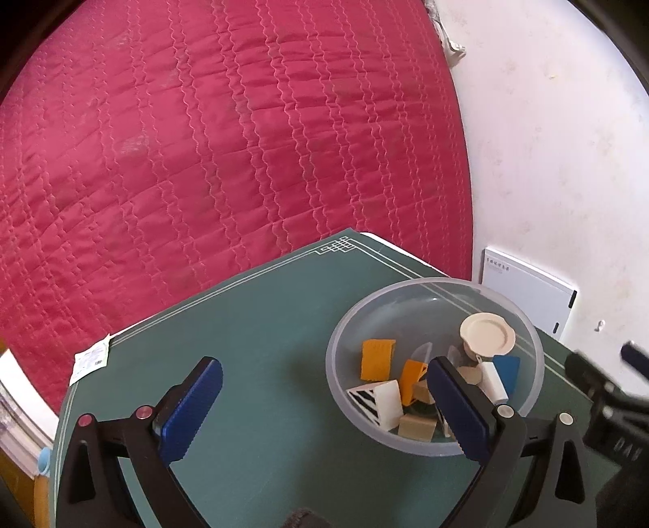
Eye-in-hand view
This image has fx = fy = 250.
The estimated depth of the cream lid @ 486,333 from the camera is 22.7cm.
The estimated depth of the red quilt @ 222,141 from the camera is 41.4cm.
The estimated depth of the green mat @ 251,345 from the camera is 33.1cm.
